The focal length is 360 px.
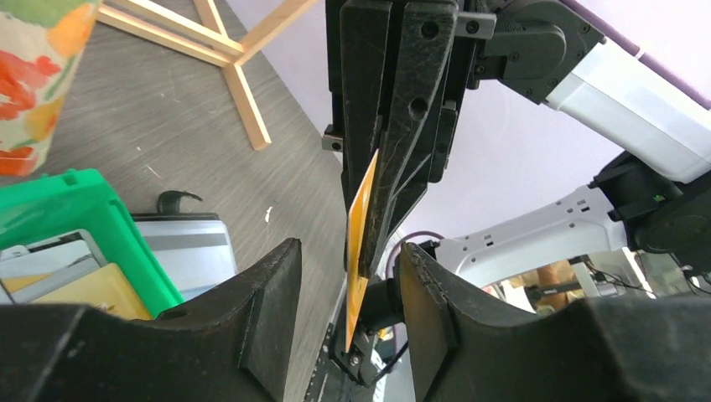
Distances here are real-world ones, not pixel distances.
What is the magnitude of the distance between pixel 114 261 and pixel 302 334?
0.727ft

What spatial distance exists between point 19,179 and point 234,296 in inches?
10.19

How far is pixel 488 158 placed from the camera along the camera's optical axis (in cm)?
69.6

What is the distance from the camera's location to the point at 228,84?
50.4 centimetres

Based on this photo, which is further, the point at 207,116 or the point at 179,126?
the point at 207,116

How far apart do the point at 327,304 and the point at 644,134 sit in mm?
380

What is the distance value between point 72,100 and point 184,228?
0.460ft

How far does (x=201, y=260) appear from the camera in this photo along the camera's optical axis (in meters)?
0.33

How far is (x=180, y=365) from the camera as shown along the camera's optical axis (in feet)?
0.17

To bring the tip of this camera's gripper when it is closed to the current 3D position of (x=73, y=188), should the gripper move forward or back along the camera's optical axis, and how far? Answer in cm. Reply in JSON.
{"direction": "forward", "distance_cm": 4.7}

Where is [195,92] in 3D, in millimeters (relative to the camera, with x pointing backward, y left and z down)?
(-439, 194, -135)

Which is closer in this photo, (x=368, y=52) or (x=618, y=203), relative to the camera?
(x=368, y=52)

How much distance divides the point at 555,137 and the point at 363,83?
0.61m

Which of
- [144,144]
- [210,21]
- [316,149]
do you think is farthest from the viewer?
[316,149]

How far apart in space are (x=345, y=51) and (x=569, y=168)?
2.139 feet

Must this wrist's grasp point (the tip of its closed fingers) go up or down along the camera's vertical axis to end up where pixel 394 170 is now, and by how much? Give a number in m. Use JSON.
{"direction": "up", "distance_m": 0.033}

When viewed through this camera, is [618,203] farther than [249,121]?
No

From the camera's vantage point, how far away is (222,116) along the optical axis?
465mm

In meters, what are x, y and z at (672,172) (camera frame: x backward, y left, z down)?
(-0.317, -0.281, -0.027)

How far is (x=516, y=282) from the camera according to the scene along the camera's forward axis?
1.39 meters

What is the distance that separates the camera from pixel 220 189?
40.4 centimetres

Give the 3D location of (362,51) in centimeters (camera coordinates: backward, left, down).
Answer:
(-15.8, -0.3, -6.7)

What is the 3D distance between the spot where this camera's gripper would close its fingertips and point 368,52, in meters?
0.09

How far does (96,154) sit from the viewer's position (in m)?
0.30

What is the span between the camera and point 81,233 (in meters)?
0.24

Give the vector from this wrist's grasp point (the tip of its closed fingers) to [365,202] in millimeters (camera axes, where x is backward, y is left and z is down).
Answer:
(-14, -7, -18)

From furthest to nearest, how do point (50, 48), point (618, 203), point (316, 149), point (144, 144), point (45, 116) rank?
point (316, 149), point (618, 203), point (144, 144), point (45, 116), point (50, 48)
